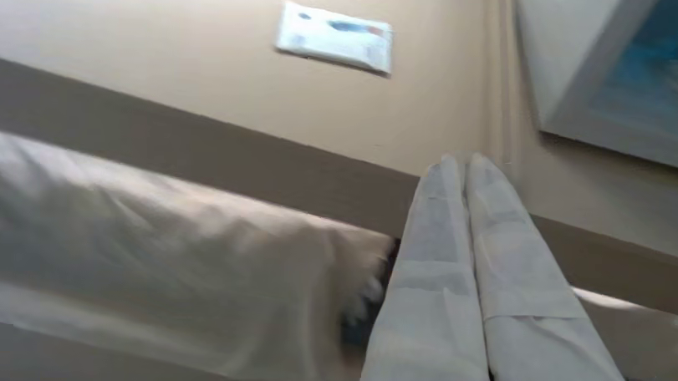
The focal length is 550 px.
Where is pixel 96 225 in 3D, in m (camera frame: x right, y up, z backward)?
(-0.351, -0.052, -0.853)

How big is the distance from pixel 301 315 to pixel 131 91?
45.5 centimetres

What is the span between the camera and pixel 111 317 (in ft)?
2.934

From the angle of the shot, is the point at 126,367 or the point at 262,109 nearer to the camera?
the point at 262,109

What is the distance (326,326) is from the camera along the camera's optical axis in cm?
87.0

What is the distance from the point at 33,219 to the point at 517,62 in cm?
72.4

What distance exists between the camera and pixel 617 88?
0.592 metres

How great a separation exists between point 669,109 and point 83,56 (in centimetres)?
61.3

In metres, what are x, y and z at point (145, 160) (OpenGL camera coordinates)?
(-0.186, 0.029, -0.566)

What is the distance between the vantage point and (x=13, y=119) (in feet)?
1.833

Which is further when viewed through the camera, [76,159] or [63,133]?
[76,159]

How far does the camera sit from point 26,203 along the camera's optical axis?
85.9 centimetres

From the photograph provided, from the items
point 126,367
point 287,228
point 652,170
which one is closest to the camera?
point 652,170

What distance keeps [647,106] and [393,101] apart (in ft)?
0.960

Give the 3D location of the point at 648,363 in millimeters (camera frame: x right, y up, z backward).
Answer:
(513, -288, -838)

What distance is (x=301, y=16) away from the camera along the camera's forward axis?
2.116 feet

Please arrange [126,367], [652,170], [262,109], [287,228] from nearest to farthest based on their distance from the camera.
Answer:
[262,109], [652,170], [287,228], [126,367]

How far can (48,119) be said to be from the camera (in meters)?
0.549

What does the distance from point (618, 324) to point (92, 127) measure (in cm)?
76.1

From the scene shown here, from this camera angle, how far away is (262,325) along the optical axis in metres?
0.868

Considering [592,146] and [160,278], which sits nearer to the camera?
[592,146]

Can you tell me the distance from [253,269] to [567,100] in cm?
51.4

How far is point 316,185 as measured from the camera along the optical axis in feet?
1.785
